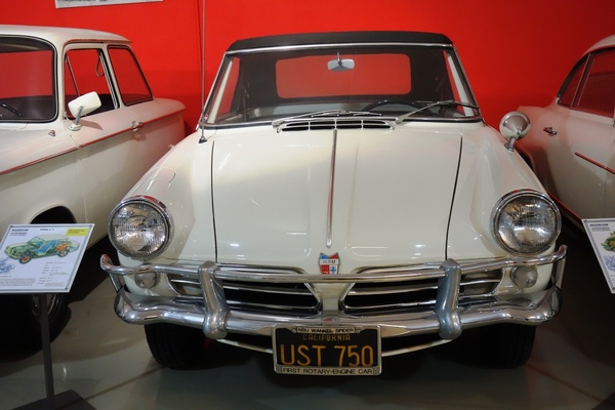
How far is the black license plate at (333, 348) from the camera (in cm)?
205.4
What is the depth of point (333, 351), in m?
2.041
